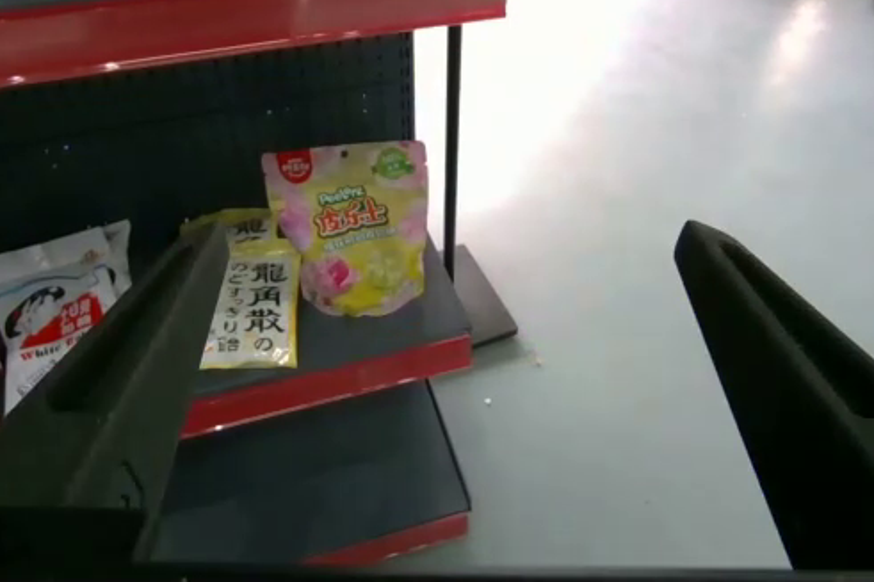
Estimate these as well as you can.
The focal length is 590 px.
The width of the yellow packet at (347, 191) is 15.5cm.
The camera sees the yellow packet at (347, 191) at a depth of 62.1cm.
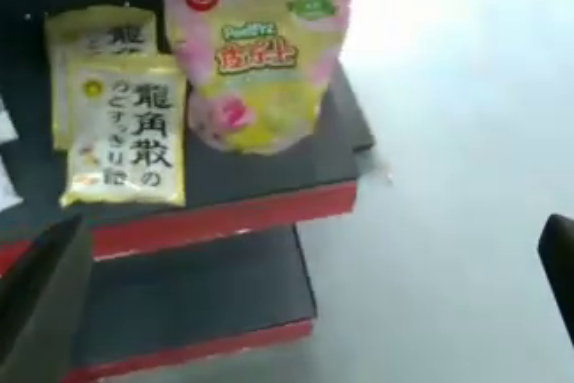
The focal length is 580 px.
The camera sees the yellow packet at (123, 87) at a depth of 67.3cm.
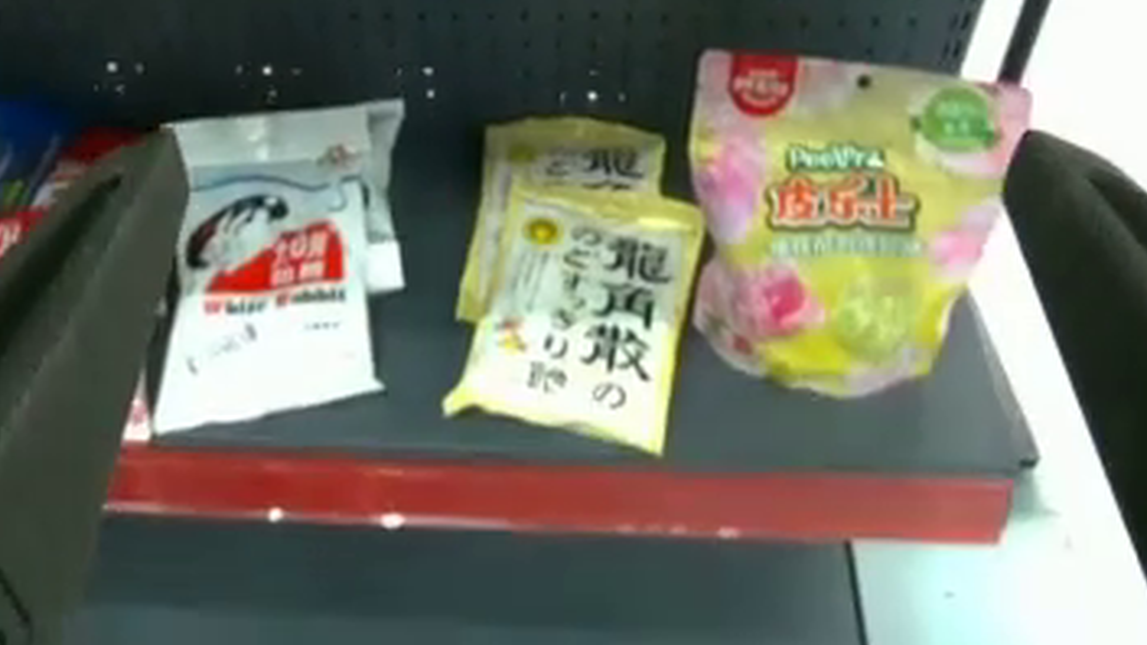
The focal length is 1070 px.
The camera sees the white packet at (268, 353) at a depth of 65.9cm.
